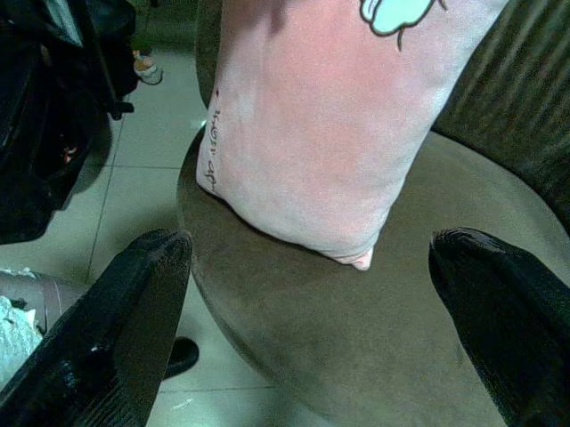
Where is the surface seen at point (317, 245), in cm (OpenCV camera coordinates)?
(3.9, 4.1, 42.9)

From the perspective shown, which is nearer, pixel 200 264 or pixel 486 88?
pixel 200 264

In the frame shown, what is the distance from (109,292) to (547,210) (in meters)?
0.664

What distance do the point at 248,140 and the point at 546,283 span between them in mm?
344

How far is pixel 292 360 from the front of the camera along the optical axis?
395mm

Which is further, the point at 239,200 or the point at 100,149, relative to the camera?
the point at 100,149

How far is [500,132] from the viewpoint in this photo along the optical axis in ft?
1.982

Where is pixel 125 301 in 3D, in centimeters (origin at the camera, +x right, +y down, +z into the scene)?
(-2.9, 1.7, 6.6)

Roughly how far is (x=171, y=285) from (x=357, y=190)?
11.66 inches

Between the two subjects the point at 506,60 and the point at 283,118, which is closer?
the point at 283,118

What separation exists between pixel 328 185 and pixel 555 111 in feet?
1.416

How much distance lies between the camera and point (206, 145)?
45.8 cm

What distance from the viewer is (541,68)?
536 mm

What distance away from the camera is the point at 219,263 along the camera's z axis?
43.1 cm

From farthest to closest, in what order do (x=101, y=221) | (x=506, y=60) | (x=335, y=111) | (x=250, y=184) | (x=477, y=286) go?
(x=101, y=221) → (x=506, y=60) → (x=250, y=184) → (x=335, y=111) → (x=477, y=286)

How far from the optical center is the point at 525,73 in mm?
547

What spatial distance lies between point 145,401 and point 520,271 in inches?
3.13

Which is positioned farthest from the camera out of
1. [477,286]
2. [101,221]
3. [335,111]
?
[101,221]

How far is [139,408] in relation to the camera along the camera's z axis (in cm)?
7.0

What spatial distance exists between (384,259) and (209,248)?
0.213 m

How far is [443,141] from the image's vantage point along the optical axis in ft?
1.941

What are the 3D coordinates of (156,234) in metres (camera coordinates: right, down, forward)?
(-0.034, 0.006, 0.096)

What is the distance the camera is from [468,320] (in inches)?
3.36
